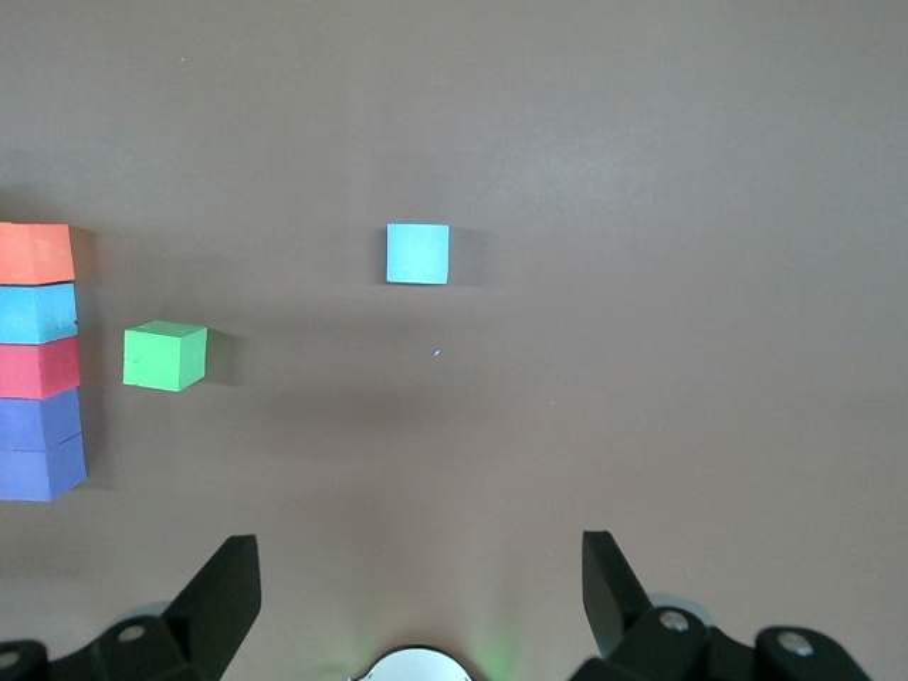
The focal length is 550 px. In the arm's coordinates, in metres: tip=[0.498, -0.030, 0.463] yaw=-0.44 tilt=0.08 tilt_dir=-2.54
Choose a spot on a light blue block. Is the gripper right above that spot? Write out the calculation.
Light blue block: at (417, 247)
Where the gripper would land: (459, 320)
Offset right in the picture ≈ -0.040 m
Offset up in the picture ≈ 0.083 m
Picture right, in the arm's axes = (cos(yaw), sin(yaw)) = (cos(-0.44), sin(-0.44)) = (0.905, -0.426)
Picture up, in the arm's axes = (-sin(yaw), cos(yaw)) = (0.426, 0.905)
Move = offset right × picture right + offset up × picture up = -0.040 × (0.905, -0.426) + 0.083 × (0.426, 0.905) = (-0.001, 0.092) m
Target = tip + move = (0.498, -0.030) + (-0.001, 0.092) = (0.497, 0.062) m
Distance to move = √((-0.001)² + 0.092²) = 0.092 m
Lined up (within 0.02 m)? 0.092 ≥ 0.02, so no
